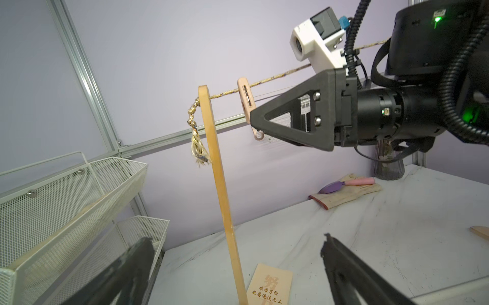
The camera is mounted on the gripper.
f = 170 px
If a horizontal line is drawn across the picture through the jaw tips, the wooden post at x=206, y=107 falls above it.
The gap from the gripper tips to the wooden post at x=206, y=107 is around 16.1 centimetres.
